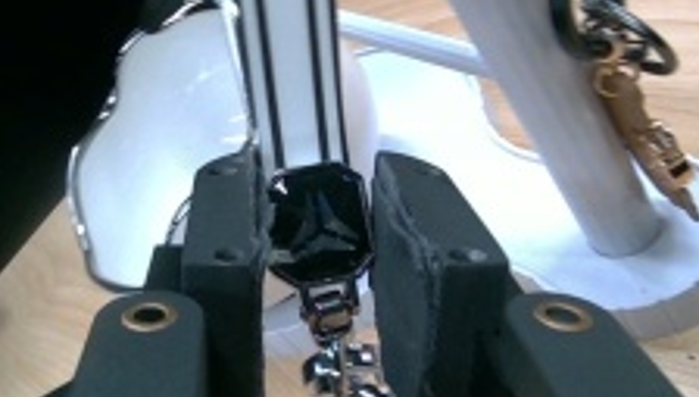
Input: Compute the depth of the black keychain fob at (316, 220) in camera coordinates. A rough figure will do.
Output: 10 cm
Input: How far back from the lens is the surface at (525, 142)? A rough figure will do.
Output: 26 cm
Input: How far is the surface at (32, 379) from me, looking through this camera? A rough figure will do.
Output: 36 cm
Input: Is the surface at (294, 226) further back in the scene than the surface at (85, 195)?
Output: nope
